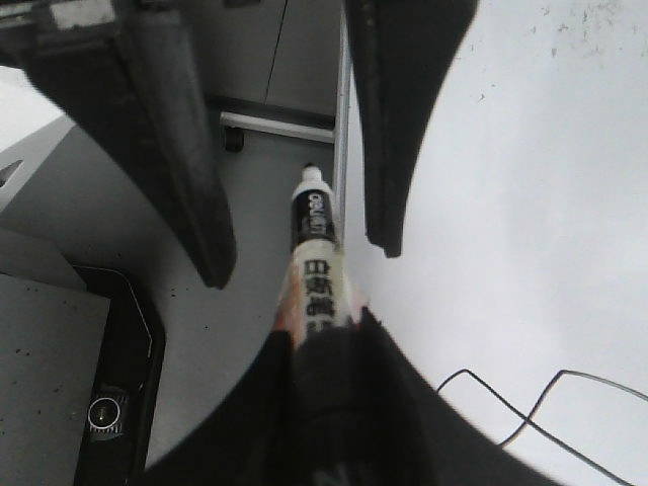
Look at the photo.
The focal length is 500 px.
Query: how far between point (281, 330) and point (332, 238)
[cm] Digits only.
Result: 3.7
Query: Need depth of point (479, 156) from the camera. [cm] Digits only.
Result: 40.4
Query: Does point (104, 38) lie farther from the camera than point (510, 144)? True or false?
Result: False.
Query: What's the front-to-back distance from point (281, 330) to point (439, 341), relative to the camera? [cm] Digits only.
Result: 27.0
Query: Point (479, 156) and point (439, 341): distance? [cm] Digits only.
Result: 15.1
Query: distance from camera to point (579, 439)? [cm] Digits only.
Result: 29.8
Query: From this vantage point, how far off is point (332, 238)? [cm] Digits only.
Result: 14.1
